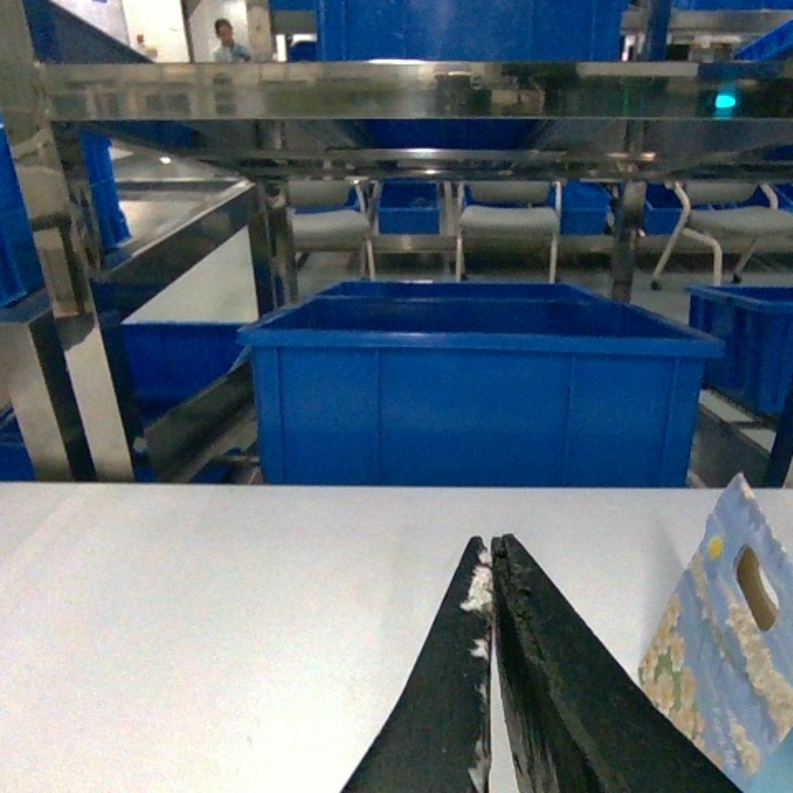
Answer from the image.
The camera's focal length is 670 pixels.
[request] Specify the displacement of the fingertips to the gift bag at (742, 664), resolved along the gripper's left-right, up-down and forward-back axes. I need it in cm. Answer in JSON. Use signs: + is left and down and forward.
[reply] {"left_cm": -13.5, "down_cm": 18.6, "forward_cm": 12.6}
